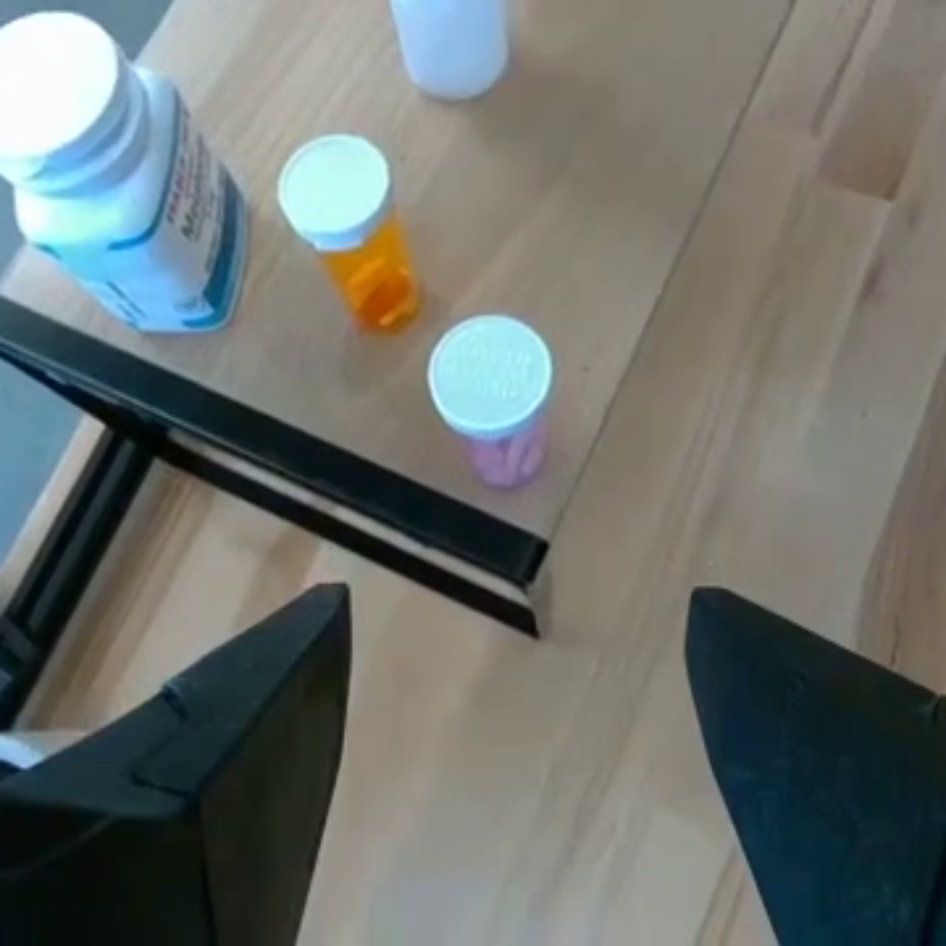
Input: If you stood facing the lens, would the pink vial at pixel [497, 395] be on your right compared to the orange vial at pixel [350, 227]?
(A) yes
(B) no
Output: (B)
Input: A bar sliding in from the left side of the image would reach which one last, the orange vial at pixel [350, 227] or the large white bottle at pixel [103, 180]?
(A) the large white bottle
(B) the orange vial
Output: (B)
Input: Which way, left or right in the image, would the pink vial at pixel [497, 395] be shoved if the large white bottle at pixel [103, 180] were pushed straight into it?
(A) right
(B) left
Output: (A)
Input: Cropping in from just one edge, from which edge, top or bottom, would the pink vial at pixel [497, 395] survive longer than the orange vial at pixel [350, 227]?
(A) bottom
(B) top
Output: (B)
